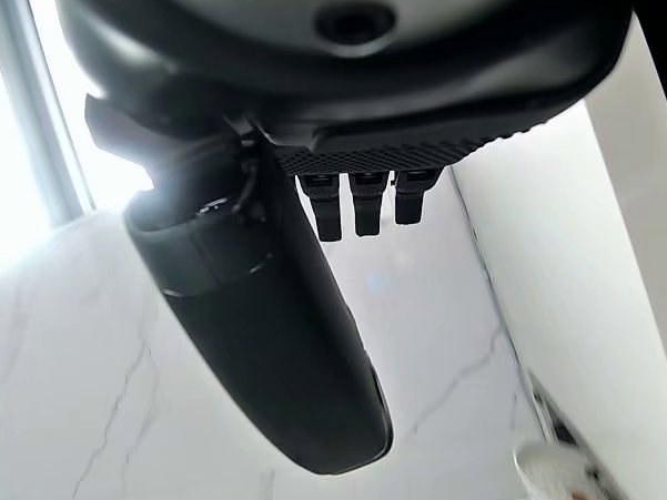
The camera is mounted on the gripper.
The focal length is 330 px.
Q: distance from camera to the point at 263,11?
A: Around 1.6 in
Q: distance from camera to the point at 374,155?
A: Around 3.1 in
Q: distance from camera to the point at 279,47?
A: Around 1.7 in
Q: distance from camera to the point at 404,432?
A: Around 29.4 in
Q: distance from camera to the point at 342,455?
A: Around 3.1 in
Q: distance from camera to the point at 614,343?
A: Around 11.4 in
